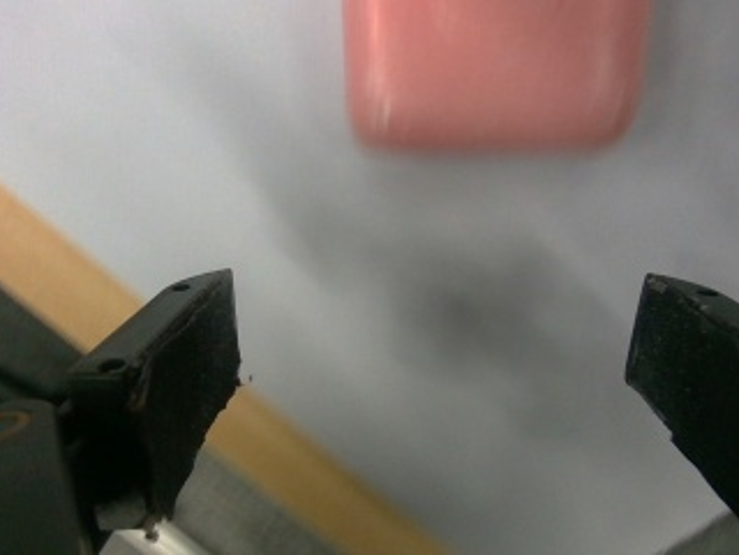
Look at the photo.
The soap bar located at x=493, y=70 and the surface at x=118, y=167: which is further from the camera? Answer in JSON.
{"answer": "surface at x=118, y=167"}
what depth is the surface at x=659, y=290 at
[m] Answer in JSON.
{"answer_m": 0.086}
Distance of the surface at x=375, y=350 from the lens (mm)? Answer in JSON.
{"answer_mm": 144}
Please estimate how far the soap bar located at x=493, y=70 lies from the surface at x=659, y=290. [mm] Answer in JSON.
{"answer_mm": 48}
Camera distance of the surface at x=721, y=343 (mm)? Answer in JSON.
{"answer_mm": 71}
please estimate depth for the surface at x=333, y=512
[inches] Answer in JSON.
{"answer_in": 7.2}
